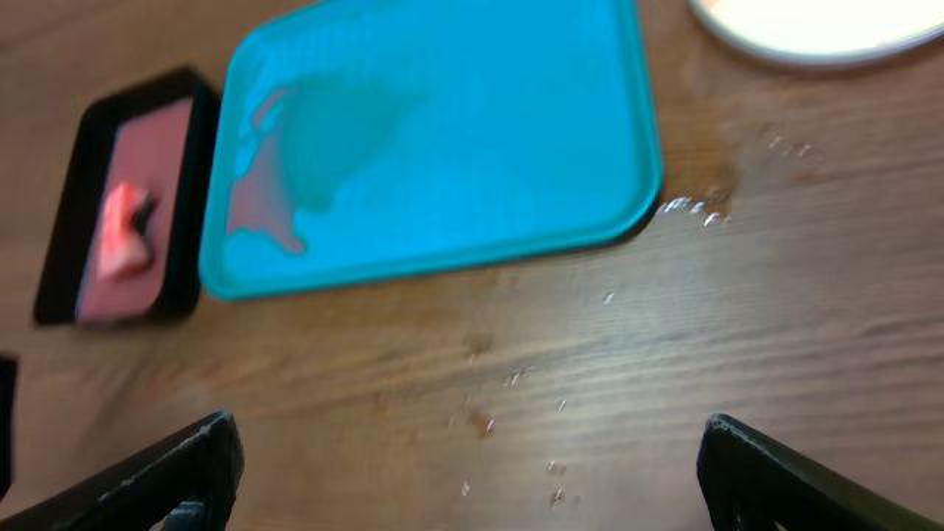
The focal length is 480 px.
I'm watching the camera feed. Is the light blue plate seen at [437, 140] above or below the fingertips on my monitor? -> The light blue plate seen at [437, 140] appears above the fingertips in the picture.
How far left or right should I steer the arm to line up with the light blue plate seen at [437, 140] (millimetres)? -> Just about 28 mm to the left.
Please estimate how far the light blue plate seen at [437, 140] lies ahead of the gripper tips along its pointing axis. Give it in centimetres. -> 33.6 cm in the pointing direction.
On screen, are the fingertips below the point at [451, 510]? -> No.
